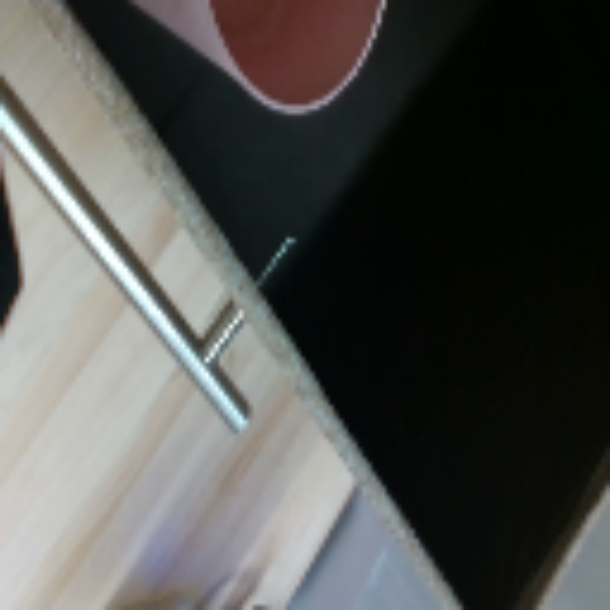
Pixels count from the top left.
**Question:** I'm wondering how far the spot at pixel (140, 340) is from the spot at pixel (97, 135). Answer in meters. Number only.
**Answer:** 0.156

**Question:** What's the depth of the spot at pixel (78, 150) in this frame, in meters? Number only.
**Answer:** 0.514

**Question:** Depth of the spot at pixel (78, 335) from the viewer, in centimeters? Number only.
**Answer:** 56.0

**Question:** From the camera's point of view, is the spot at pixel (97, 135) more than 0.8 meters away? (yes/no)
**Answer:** no

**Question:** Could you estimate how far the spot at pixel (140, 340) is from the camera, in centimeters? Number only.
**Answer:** 58.9

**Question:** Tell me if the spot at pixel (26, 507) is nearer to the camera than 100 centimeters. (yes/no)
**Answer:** yes

